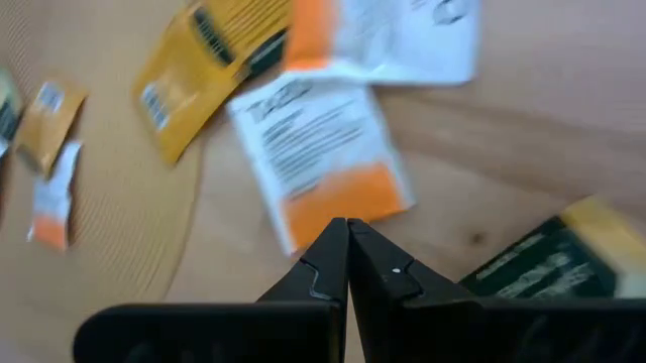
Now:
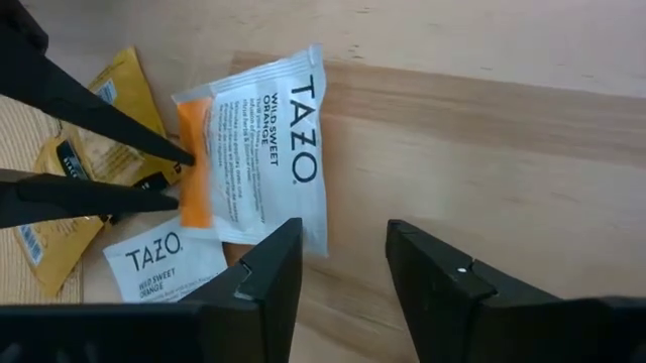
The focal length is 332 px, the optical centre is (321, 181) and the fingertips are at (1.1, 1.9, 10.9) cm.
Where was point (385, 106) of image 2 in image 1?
out of view
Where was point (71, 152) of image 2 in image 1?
[205, 15]
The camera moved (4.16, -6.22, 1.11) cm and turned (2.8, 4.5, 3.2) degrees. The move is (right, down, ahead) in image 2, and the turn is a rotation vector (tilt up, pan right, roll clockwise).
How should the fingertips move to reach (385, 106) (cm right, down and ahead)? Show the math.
Match in image 1: out of view, so can't triangulate
Depth by eye ≈ 11.1 cm
Right of the camera = (x - centre x) × depth / focal length = (385 - 321) × 11.1 / 332 = 2.1 cm
Down from the camera = (y - centre y) × depth / focal length = (106 - 181) × 11.1 / 332 = -2.5 cm
From the fingertips = (right, down, depth) - fingertips = (2.1, -2.5, 11.1) - (1.1, 1.9, 10.9) = (1.0, -4.4, 0.2) cm
Between the fingers? no
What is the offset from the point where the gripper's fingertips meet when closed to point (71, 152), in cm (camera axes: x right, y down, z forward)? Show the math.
Match in image 1: (205, 15)
Lens distortion: small
Without the rotation = (205, 15) rotated by (-2.8, -4.5, -3.2) degrees = (169, 37)
Disparity in y = 37 - 152 = -115 px
Pixels from centre = 37 - 181 = -144 px
Depth = (focal length × move down - pixels from centre × move ahead) / disparity = (332 × (-6.22) - (-144) × 1.11) / (-115) = (-2065.04 - (-159.84)) / (-115) = -1905.2 / (-115) = 16.6 cm
Right of the camera ≈ -12.7 cm
Down from the camera ≈ -1.5 cm
From the fingertips = (right, down, depth) - fingertips = (-12.7, -1.5, 16.6) - (1.1, 1.9, 10.9) = (-13.8, -3.4, 5.7) cm
Between the fingers? no
